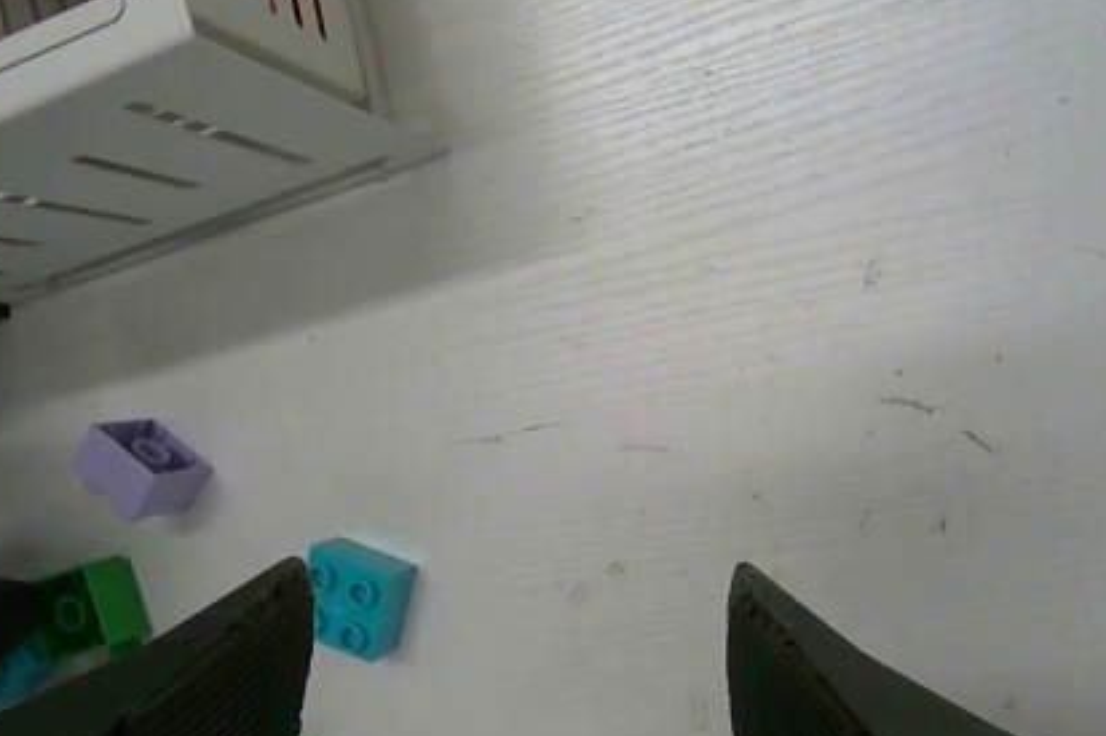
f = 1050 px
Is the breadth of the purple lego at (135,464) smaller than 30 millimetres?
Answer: No
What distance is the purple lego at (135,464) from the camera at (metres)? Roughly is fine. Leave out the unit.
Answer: 0.36
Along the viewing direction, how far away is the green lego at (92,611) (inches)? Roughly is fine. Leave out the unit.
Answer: 15
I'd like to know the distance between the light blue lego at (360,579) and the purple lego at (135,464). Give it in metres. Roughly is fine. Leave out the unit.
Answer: 0.09
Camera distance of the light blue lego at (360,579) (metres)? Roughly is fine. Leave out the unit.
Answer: 0.35
